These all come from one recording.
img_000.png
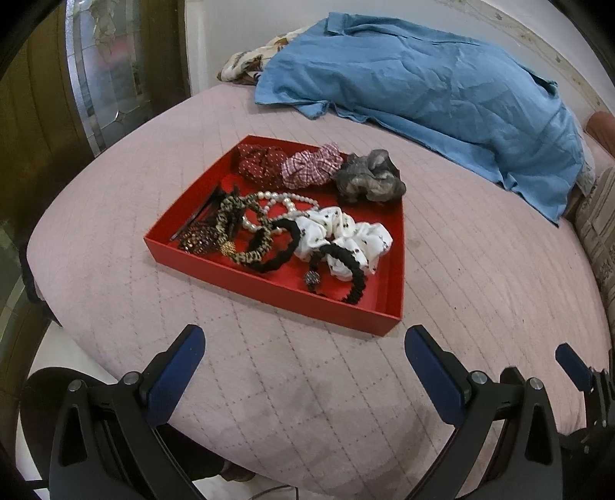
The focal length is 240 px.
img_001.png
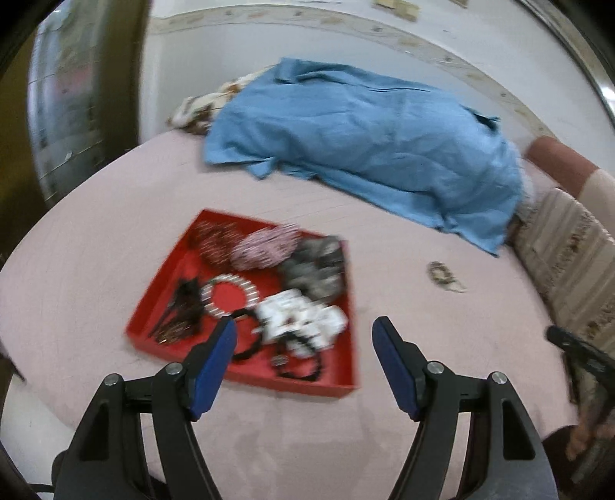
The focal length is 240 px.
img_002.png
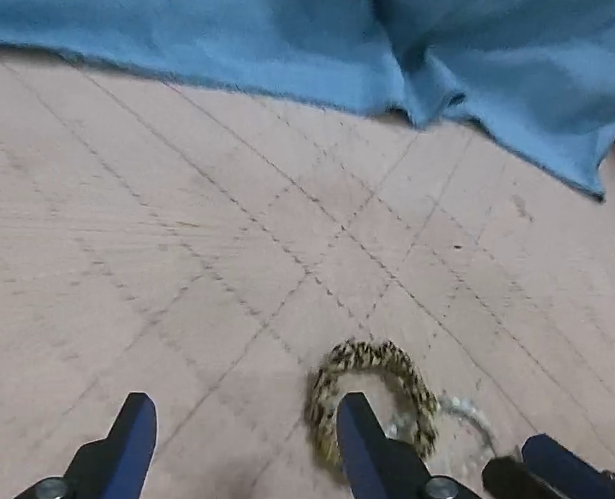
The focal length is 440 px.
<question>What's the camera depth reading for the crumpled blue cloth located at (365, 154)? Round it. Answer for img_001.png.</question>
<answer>Roughly 22in from the viewpoint.</answer>
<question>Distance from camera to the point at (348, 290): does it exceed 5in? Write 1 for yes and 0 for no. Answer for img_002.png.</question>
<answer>1</answer>
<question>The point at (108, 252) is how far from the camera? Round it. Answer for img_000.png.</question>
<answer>Around 8in.</answer>
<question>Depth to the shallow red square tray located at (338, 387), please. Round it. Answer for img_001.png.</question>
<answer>The camera is 8in from the shallow red square tray located at (338, 387).</answer>
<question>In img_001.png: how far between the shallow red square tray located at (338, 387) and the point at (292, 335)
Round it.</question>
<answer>roughly 3in</answer>
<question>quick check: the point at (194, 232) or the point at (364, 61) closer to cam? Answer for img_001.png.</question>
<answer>It's the point at (194, 232).</answer>
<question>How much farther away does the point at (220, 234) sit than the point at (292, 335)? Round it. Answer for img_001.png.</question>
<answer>3in more distance.</answer>
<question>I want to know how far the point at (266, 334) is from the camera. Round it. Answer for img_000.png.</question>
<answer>It's about 7in away.</answer>
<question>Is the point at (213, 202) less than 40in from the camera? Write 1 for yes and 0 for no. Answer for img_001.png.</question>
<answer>1</answer>
